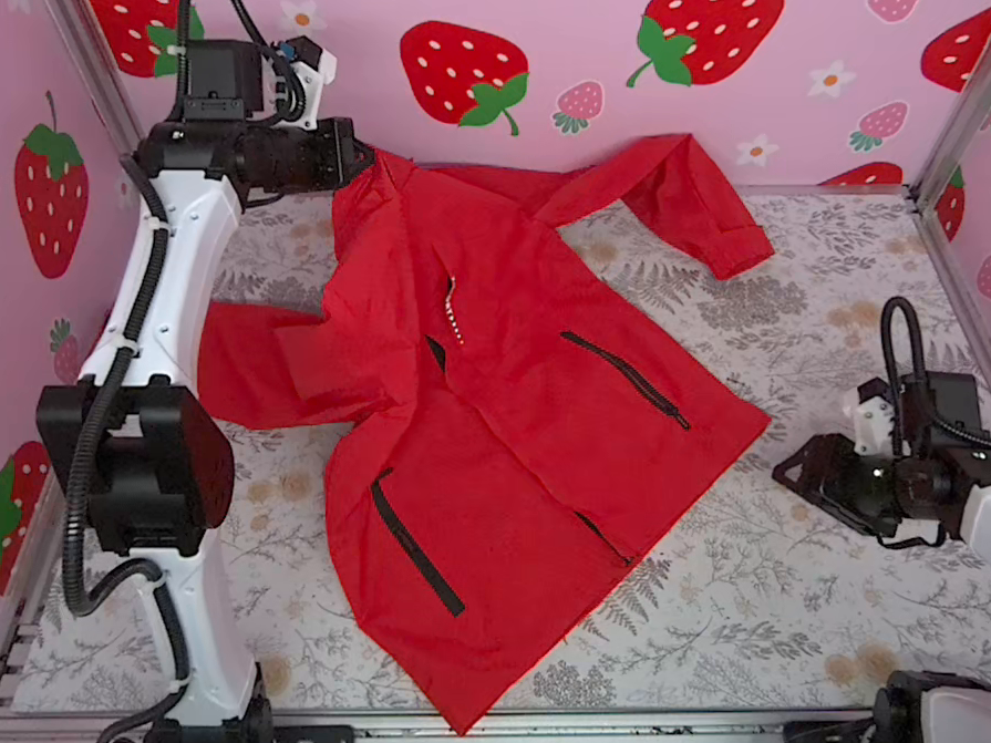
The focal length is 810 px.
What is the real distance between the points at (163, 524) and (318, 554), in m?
0.36
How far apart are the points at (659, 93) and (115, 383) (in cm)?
85.2
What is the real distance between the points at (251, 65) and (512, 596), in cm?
58.5
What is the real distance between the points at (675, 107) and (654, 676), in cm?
73.5
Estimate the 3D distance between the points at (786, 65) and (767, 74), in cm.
2.6
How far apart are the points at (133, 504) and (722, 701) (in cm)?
59.6
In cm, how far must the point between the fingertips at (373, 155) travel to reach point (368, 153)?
1.5
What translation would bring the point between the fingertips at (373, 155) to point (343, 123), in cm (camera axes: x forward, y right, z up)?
-10.1, -1.2, 1.6
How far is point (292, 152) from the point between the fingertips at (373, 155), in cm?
13.5
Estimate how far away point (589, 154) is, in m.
1.18
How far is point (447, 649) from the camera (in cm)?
81.6
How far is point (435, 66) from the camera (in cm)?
110.1
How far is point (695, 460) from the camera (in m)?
0.95
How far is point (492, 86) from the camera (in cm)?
113.0
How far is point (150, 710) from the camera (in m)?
0.63
